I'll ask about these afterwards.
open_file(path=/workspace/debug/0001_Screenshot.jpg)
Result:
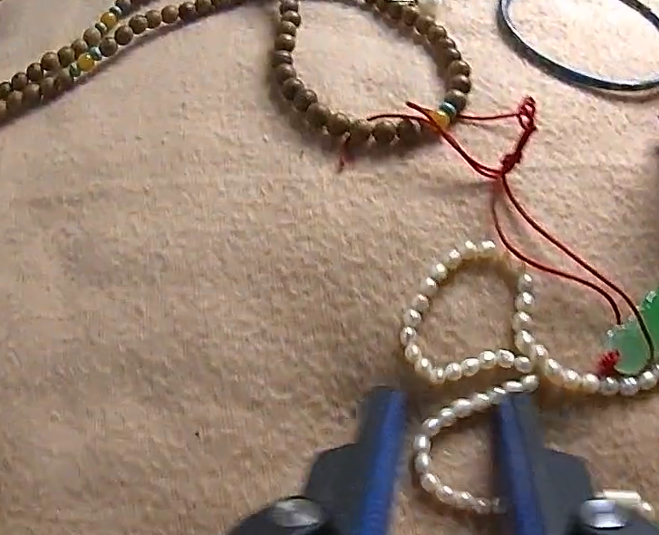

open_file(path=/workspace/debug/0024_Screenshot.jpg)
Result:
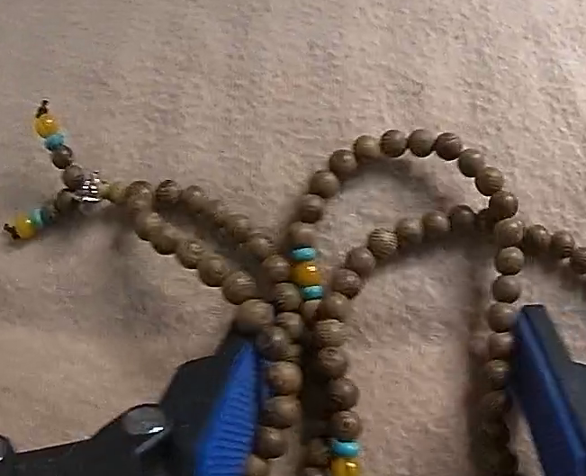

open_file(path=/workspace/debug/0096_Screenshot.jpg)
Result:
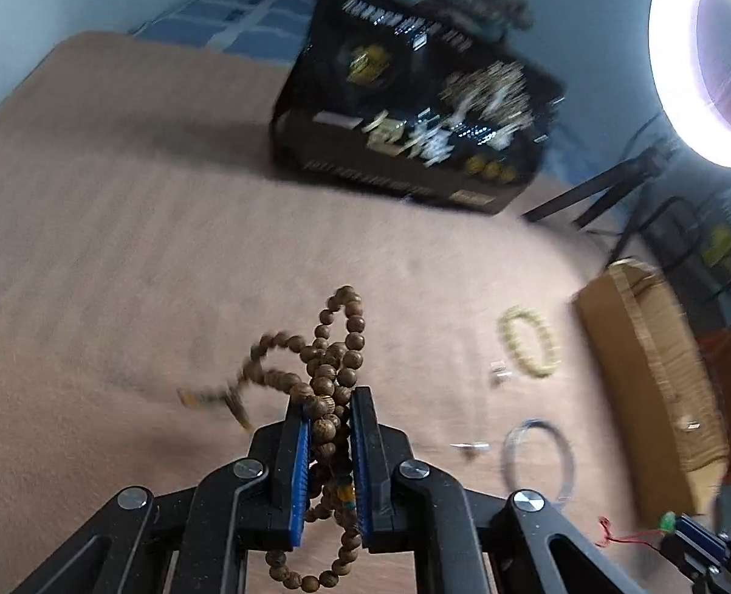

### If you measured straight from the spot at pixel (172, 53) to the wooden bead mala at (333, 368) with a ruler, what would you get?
16 inches

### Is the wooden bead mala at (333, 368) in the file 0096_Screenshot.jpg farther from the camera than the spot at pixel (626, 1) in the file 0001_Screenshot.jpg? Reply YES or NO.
NO

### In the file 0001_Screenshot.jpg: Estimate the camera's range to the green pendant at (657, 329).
5 inches

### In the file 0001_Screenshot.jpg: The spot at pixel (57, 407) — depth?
5 inches

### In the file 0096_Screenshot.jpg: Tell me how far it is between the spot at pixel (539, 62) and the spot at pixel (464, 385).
65 inches

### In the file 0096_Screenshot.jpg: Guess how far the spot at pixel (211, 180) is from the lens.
9 inches

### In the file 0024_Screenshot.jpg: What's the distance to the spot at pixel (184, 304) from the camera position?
5 inches

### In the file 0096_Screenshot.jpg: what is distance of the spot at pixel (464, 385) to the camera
9 inches

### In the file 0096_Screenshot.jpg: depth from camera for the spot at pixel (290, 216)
10 inches

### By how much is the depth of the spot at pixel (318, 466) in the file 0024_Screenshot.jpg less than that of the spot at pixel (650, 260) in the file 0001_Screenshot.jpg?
1 inch

